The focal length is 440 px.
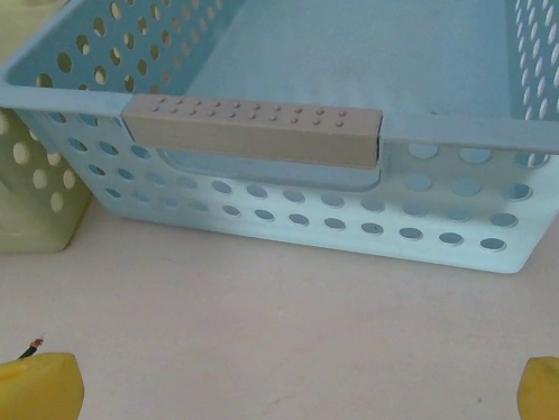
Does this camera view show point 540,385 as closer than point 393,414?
Yes

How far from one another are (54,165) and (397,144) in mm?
157

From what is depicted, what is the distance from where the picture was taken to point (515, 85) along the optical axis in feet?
0.730

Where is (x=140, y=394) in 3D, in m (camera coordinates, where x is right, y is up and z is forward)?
(-0.052, -0.069, 0.165)

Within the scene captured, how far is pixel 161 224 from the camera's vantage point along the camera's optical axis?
21.8cm

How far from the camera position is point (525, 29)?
0.221 meters

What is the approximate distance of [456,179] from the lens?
130 millimetres

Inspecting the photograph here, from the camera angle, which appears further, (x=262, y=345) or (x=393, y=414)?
(x=262, y=345)

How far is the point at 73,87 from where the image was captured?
0.643ft

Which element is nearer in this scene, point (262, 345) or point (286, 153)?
point (286, 153)

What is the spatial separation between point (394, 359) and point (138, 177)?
4.80 inches

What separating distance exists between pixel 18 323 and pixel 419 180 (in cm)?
17.8

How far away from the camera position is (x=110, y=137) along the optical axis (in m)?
0.160

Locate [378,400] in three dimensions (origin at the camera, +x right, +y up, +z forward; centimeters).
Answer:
(3.4, -6.6, 15.0)

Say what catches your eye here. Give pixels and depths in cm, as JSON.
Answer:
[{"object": "grey handle", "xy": [253, 130], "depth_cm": 12.9}]

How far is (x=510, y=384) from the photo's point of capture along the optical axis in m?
0.146

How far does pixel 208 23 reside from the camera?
0.994 ft

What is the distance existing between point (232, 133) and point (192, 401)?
3.88 inches
